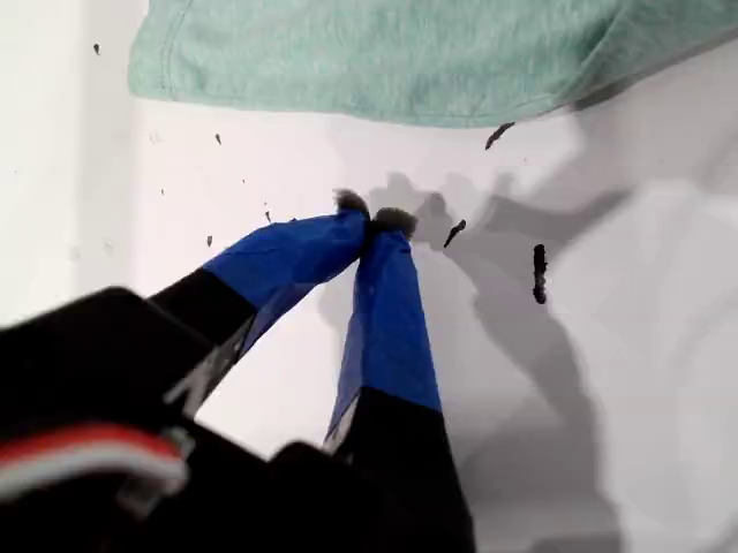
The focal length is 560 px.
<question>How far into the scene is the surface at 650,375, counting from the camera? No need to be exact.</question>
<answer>Approx. 14 cm.</answer>
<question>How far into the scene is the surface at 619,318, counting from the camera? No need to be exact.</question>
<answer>Approx. 14 cm.</answer>
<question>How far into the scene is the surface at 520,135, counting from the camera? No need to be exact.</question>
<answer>Approx. 14 cm.</answer>
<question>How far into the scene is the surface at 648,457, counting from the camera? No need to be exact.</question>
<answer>Approx. 15 cm.</answer>
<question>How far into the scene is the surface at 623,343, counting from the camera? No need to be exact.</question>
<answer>Approx. 14 cm.</answer>
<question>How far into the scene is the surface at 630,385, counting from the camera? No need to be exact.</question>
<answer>Approx. 14 cm.</answer>
